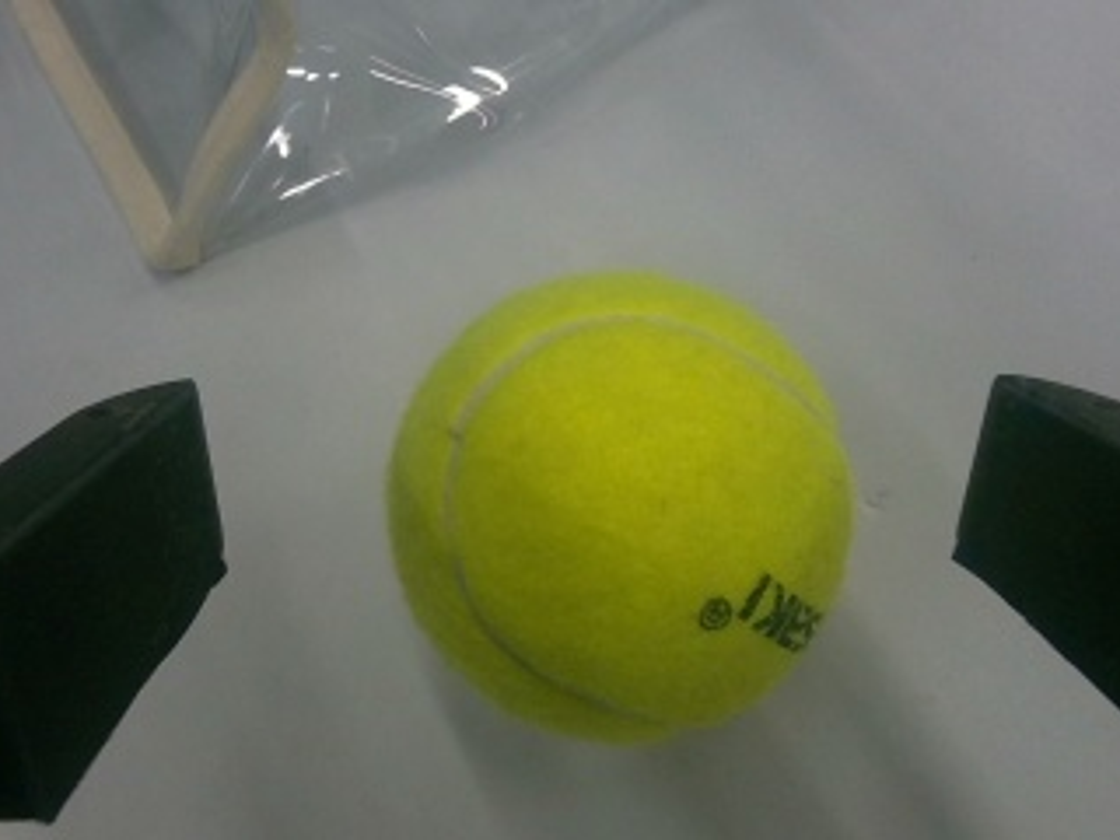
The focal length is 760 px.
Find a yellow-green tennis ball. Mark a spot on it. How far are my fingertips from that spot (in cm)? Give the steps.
Where the fingertips would meet: pixel (593, 478), depth ≈ 11.2 cm
Yellow-green tennis ball: pixel (621, 491), depth ≈ 8.3 cm
Forward = object depth - fingertip depth = 8.3 - 11.2 = -2.9 cm
Right of the fingertips ≈ 0.1 cm
Down from the fingertips ≈ -0.1 cm
Total distance = sqrt(forward^2 + right^2 + down^2) = sqrt((-2.9)^2 + 0.1^2 + (-0.1)^2) = 2.9 cm
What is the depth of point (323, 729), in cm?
13.8
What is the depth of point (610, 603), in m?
0.08
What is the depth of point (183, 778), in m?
0.14
